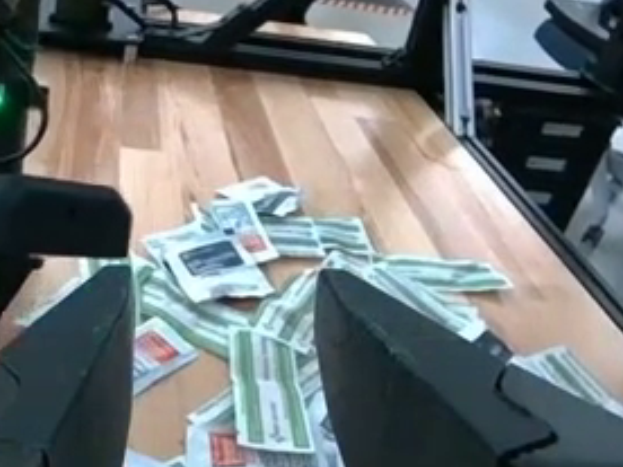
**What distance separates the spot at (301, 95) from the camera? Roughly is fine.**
Depth: 30 in.

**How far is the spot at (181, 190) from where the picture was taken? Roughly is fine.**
I'd estimate 21 in.

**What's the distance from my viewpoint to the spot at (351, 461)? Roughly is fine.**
That's 4 in.

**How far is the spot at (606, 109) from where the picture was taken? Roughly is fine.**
About 36 in from the camera.

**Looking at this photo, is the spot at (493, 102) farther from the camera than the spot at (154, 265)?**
Yes

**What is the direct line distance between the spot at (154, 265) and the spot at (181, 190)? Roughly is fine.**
I get 4 in.

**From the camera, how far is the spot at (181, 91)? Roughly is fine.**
That's 27 in.

